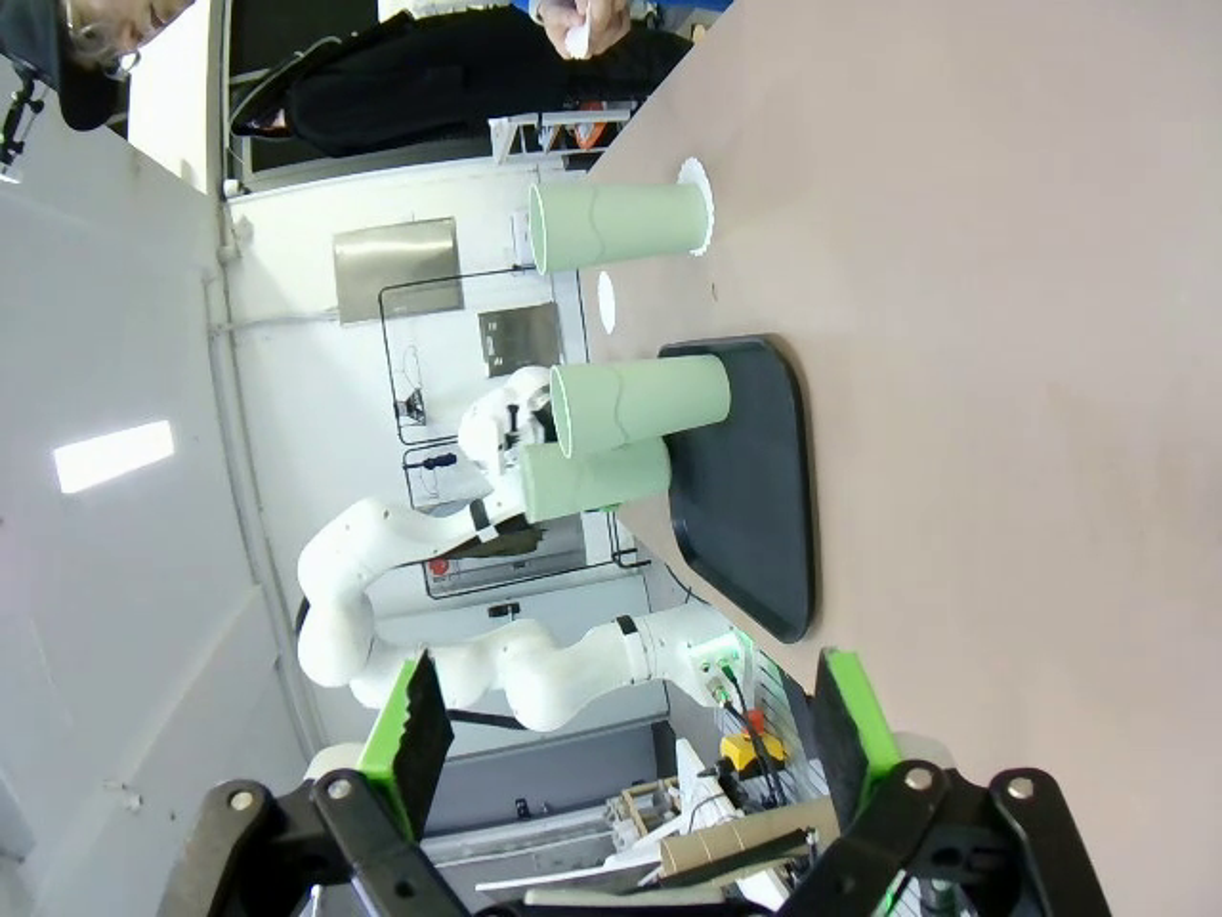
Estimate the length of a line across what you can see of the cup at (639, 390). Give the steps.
Physical size ~ 7.0 cm
Edge pixels: (637, 362), (644, 438)
Size in pixels = sqrt((644 - 637)**2 + (438 - 362)**2) = 76 px
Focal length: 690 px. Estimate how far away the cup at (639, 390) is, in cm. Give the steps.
Depth = focal length * physical size / size in pixels = 690 * 7.0 / 76 = 63.6 cm
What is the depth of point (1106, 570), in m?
0.256
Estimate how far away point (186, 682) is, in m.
2.696
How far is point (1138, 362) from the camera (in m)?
0.223
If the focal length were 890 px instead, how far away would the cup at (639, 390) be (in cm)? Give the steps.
Depth = focal length * physical size / size in pixels = 890 * 7.0 / 76 = 82.0 cm
